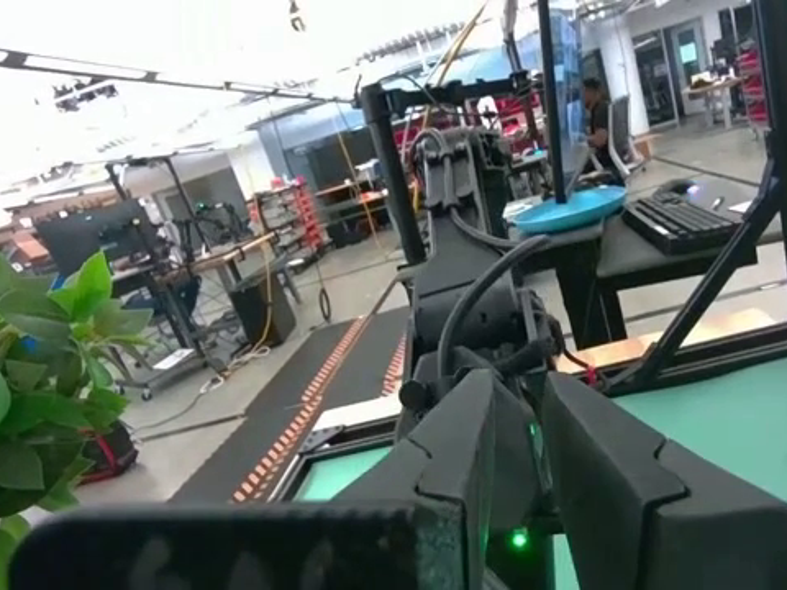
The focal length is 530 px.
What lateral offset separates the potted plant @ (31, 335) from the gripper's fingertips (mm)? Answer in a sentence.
Lining my fingers up with the potted plant @ (31, 335) takes a sideways move of 243 mm to the left.

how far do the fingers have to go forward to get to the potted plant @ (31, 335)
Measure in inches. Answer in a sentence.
For the fingertips to be even with the potted plant @ (31, 335), the arm must advance 6.2 in.

